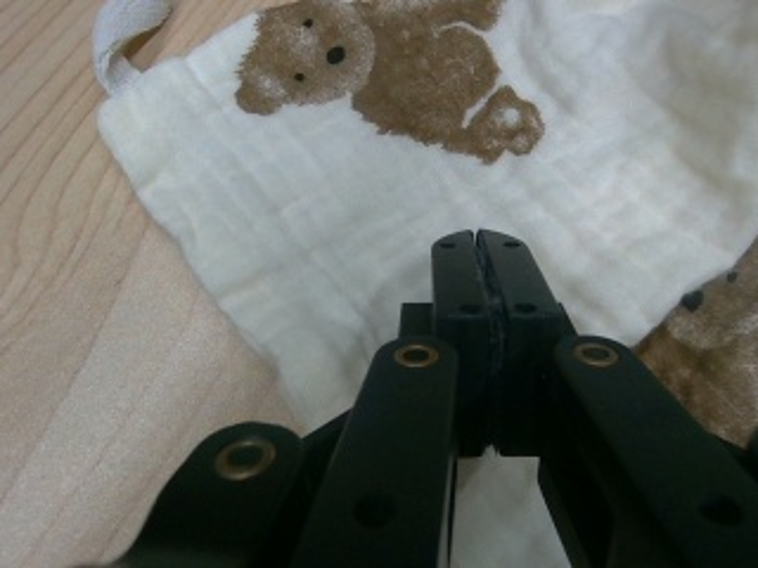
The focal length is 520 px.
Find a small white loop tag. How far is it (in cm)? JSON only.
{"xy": [112, 34], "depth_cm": 12.7}
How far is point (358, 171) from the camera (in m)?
0.122
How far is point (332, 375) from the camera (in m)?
0.110
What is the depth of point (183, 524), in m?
0.050
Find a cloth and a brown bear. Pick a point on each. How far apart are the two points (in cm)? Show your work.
Cloth: at (690, 140), depth ≈ 11.6 cm
Brown bear: at (399, 53), depth ≈ 13.0 cm
Difference across the image ≈ 7.2 cm
Depth difference = 13.0 - 11.6 = 1.4 cm
Straight-line distance = sqrt(difference across the image^2 + depth difference^2) = sqrt(7.2^2 + 1.4^2) = 7.3 cm
